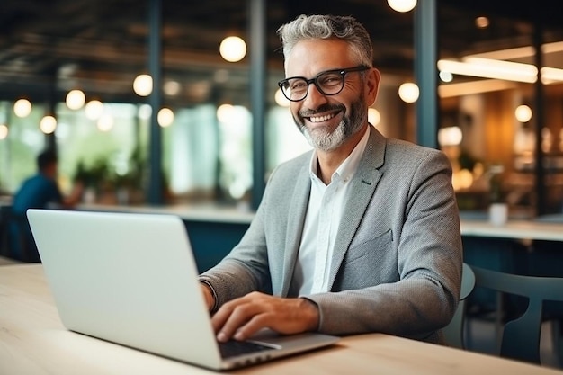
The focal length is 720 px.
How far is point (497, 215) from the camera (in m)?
4.250
